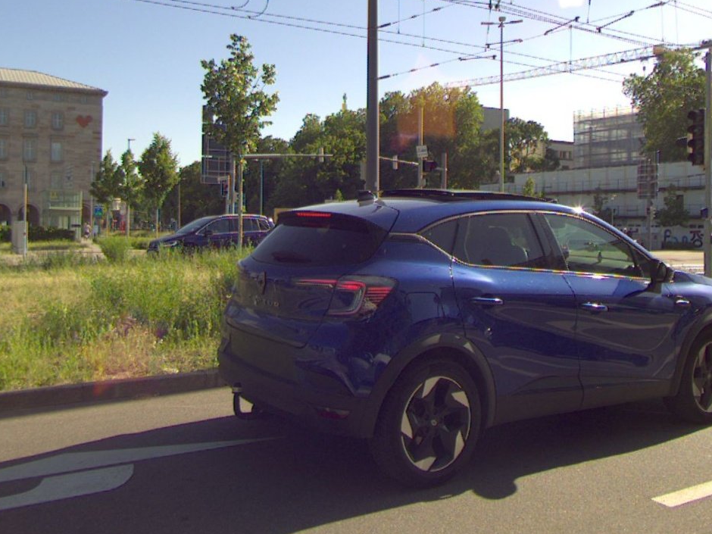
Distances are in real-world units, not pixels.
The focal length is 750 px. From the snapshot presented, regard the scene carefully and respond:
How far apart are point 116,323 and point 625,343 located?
15.5 feet

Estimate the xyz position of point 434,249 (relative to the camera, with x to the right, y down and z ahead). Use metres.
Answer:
(0.45, -0.10, 4.37)

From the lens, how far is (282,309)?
13.9 ft

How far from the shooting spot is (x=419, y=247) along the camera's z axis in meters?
4.25

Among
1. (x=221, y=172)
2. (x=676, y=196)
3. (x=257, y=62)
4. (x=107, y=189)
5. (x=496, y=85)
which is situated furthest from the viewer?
(x=676, y=196)

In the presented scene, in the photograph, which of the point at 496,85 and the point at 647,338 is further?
the point at 496,85

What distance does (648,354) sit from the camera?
5378 mm

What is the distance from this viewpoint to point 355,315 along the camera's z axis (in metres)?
4.13

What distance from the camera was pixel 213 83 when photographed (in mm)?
20070

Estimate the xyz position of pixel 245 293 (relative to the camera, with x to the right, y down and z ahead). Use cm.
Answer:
(-69, 16, 457)

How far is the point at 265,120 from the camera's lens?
66.5ft

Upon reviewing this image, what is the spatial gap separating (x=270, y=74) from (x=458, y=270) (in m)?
16.8

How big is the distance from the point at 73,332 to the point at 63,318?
39 centimetres

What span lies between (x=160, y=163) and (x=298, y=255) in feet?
130

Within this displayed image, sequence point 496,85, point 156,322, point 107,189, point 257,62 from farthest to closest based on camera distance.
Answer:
point 107,189, point 496,85, point 257,62, point 156,322

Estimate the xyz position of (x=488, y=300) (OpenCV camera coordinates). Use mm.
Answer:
(759, 181, 4401)

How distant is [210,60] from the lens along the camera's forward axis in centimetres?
2034

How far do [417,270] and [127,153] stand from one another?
158 feet

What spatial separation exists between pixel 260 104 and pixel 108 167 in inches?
1513

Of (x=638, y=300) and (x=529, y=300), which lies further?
(x=638, y=300)

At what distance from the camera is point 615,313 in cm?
513

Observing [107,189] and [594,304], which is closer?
[594,304]

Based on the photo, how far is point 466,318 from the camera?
4337 millimetres
